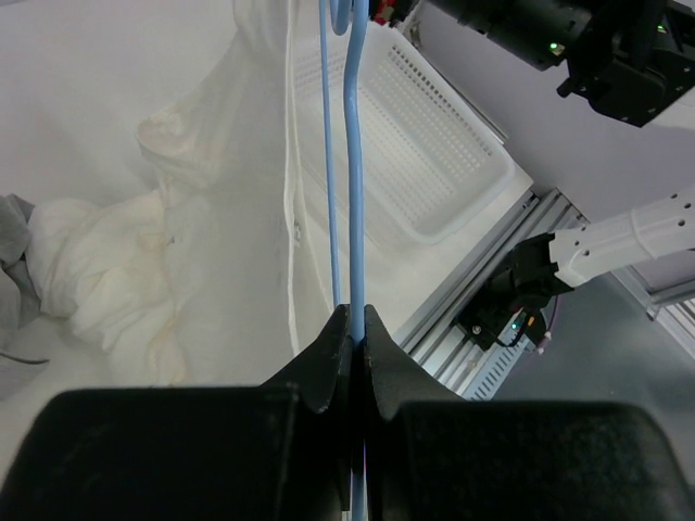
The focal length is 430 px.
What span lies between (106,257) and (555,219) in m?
0.758

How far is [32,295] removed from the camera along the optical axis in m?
0.443

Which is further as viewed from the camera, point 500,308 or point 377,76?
point 377,76

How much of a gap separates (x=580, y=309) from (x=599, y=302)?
5.8 centimetres

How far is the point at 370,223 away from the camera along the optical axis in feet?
2.121

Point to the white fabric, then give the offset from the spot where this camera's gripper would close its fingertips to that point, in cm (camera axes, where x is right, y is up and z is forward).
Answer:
(141,283), offset (-24.0, -0.6, 32.7)

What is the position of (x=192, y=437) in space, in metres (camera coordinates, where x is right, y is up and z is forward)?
(-0.012, -0.013, 0.032)

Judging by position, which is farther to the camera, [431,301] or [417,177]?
[417,177]

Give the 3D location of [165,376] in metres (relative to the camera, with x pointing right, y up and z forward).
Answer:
(-0.192, -0.117, 0.431)

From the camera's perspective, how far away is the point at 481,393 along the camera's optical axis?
615 mm

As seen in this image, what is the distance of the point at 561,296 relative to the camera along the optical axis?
0.749 m

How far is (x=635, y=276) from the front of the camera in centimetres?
82.5

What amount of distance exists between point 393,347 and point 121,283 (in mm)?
445

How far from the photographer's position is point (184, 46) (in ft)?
2.181

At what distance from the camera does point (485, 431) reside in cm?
3.2

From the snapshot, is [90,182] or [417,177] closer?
[90,182]

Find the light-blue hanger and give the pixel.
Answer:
[353,163]

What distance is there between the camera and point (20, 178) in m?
0.504

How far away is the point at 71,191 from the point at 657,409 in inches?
38.12
